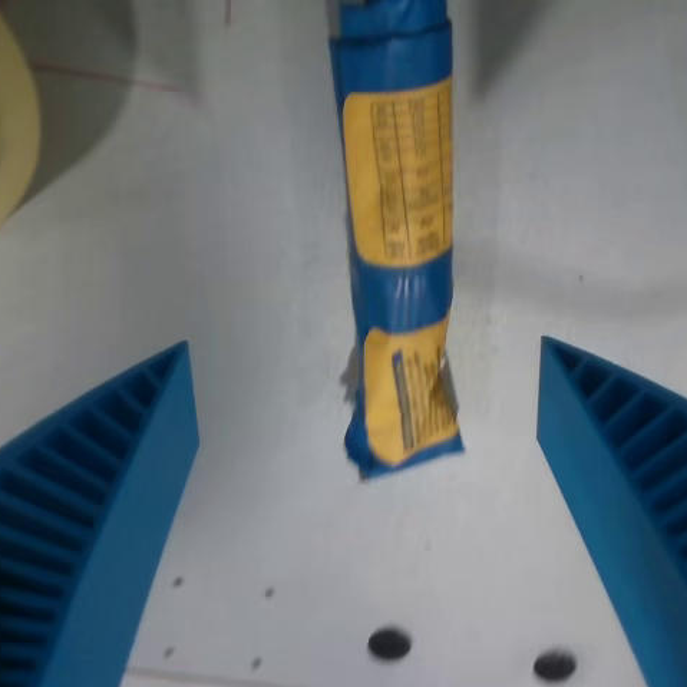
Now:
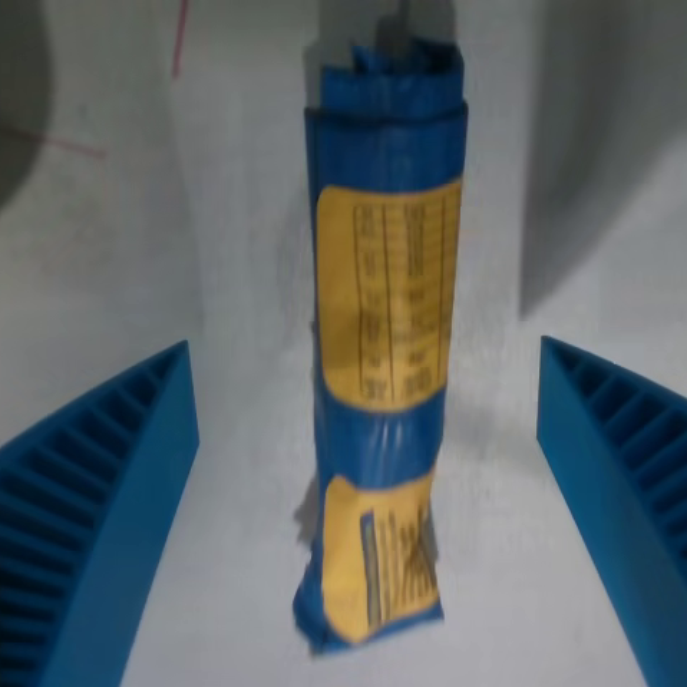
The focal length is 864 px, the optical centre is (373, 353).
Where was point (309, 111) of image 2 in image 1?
[332, 39]
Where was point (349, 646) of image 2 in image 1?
[390, 469]
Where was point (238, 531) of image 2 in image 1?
[297, 395]
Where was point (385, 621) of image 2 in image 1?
[417, 447]
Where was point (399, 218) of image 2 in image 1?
[405, 110]
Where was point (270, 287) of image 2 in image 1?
[310, 188]
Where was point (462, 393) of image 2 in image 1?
[467, 266]
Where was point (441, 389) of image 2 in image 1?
[447, 250]
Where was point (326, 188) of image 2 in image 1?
[348, 96]
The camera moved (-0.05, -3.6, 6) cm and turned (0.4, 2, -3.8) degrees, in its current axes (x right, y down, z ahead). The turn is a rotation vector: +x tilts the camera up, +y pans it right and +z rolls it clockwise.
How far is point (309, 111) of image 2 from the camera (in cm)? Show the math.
In image 1: (332, 39)
Lens distortion: small
Without the rotation = (332, 39) rotated by (-0.4, -2, 3.8) degrees = (323, 42)
Shift in y = 42 − 111 = -69 px
Pixels from centre = 42 − 353 = -311 px
Depth = (focal length × move down − pixels from centre × move ahead) ÷ shift = (864 × (-3.6) − (-311) × 6) ÷ (-69) = (-3110.4 − (-1866)) ÷ (-69) = -1244.4 ÷ (-69) = 18.0 cm
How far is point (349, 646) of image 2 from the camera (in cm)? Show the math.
In image 1: (390, 469)
Lens distortion: small
Without the rotation = (390, 469) rotated by (-0.4, -2, 3.8) degrees = (352, 475)
Shift in y = 475 − 646 = -171 px
Pixels from centre = 475 − 353 = 122 px
Depth = (focal length × move down − pixels from centre × move ahead) ÷ shift = (864 × (-3.6) − 122 × 6) ÷ (-171) = (-3110.4 − 732) ÷ (-171) = -3842.4 ÷ (-171) = 22.5 cm
